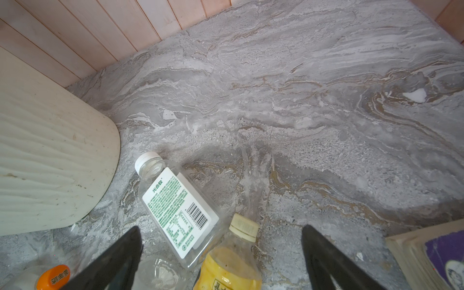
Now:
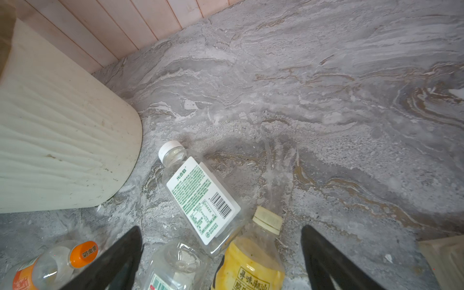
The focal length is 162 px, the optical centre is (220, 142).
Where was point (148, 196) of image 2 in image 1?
[126, 211]
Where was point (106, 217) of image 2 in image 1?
[81, 237]
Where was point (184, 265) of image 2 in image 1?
[161, 283]
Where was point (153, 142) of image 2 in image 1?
[131, 154]
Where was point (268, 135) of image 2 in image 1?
[245, 142]
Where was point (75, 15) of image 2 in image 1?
[48, 28]
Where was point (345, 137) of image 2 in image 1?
[316, 141]
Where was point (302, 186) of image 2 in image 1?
[278, 190]
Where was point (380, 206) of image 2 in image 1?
[349, 206]
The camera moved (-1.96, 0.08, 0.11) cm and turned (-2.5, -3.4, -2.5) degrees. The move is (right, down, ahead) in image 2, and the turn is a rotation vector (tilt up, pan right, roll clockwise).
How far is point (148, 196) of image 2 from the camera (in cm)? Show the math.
In image 1: (126, 211)
Lens distortion: small
Corrected for the turn = (126, 211) rotated by (2.5, 3.4, 2.5) degrees = (137, 197)
Disparity in x = 137 - 148 = -11 px
Pixels from centre = 137 - 220 = -83 px
Depth = (focal length * move right - pixels from centre * move ahead) / disparity = (162 * (-1.96) - (-83) * 0.11) / (-11) = (-317.52 - (-9.13)) / (-11) = -308.39 / (-11) = 28.0 cm
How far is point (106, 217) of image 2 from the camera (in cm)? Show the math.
In image 1: (81, 237)
Lens distortion: small, but non-square pixels can throw off triangulation
Depth ~ 29.7 cm
